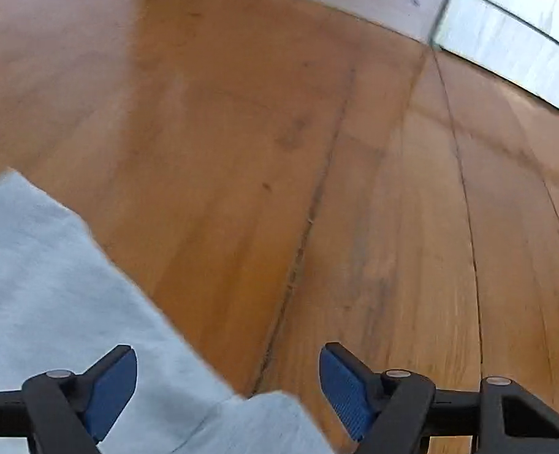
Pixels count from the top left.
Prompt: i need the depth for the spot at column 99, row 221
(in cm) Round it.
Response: 24

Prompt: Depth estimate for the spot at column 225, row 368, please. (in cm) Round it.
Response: 19

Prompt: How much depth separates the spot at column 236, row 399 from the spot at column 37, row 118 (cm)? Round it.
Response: 11

